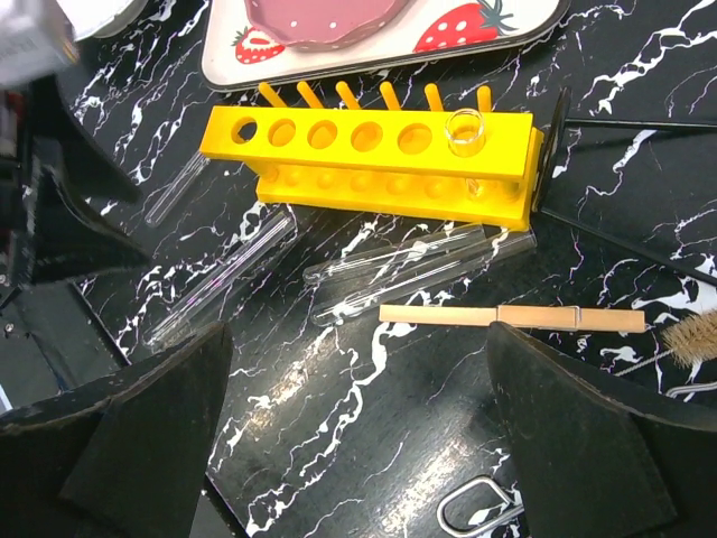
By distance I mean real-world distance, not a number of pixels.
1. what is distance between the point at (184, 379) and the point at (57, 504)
About 1.8 in, straight-line.
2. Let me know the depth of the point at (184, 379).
About 4.3 in from the camera.
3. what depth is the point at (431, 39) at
Roughly 15.1 in.
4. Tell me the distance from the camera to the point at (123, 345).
The depth is 16.5 in.
